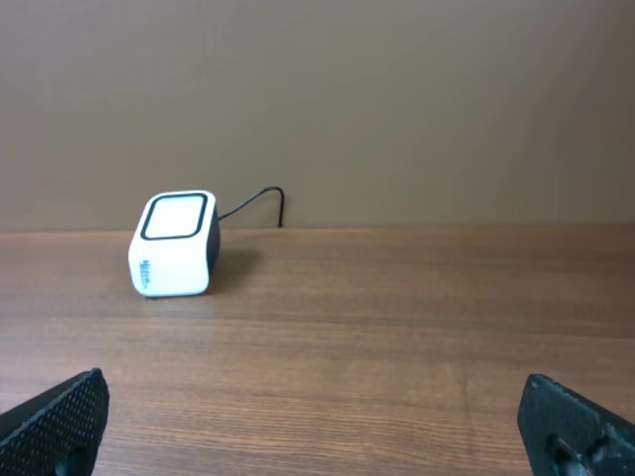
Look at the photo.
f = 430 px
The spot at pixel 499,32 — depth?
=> 19.7 inches
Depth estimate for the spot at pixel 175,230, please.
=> 19.3 inches
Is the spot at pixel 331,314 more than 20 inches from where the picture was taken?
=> No
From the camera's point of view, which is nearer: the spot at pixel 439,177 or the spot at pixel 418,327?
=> The spot at pixel 418,327
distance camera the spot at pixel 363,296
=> 18.3 inches
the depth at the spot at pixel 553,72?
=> 20.2 inches
